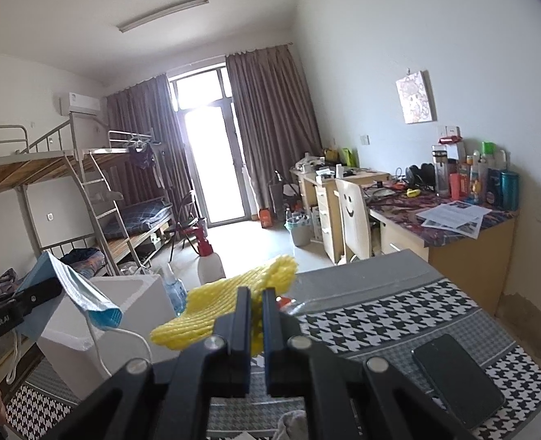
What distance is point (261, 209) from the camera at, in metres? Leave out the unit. 3.634
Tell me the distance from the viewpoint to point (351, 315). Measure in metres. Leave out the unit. 0.414
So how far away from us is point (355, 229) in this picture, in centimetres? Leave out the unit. 121.9
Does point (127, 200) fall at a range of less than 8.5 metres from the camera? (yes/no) Yes
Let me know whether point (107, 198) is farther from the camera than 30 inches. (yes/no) Yes
